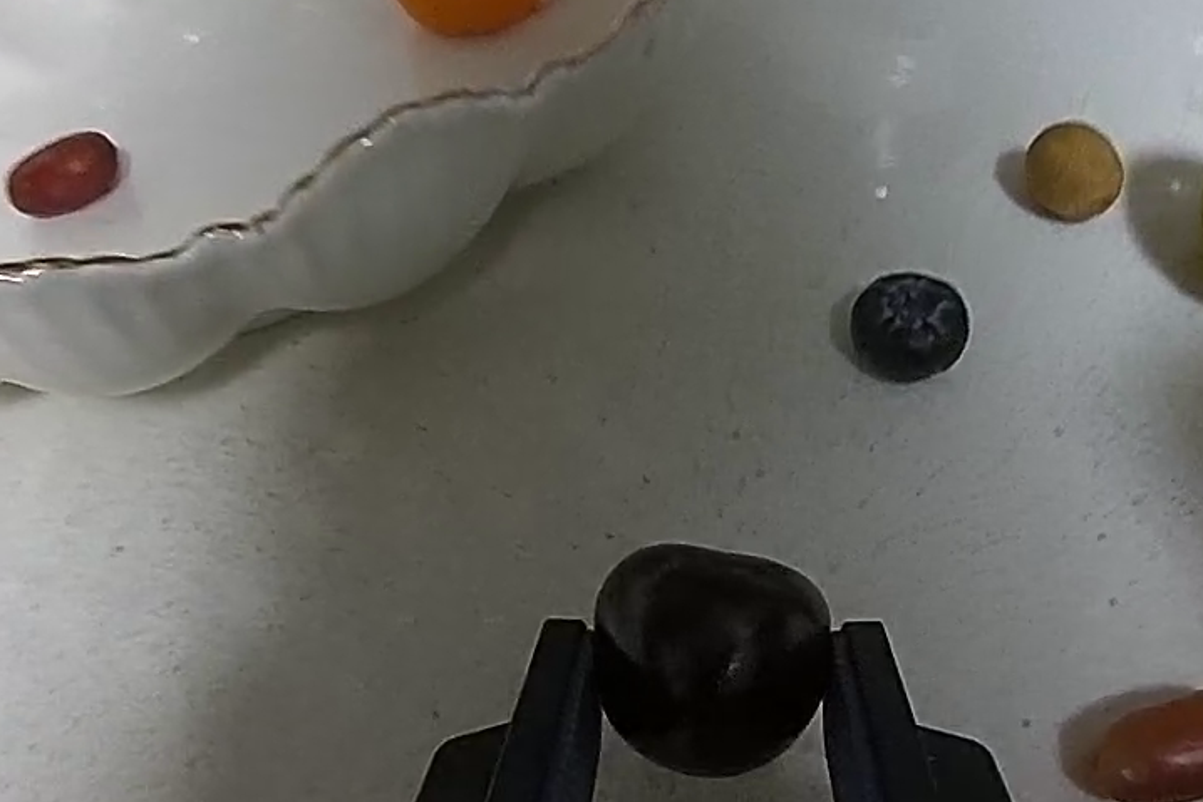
- Would the camera flash's light be stronger by the time it reached the dark fruit at column 707, row 645 than at the blueberry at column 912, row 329?
- Yes.
- If a push sent the dark fruit at column 707, row 645 sliding toward the blueberry, which direction would it head from the camera's viewpoint, right or left?
- Right.
- To get the blueberry out of the picture by the shortest sideways route, do I slide it right or left?
- Right.
- First claim: the blueberry is nearer the camera than the dark fruit at column 707, row 645. Second claim: the dark fruit at column 707, row 645 is nearer the camera than the blueberry. Which is false, the first claim or the second claim?
- The first claim.
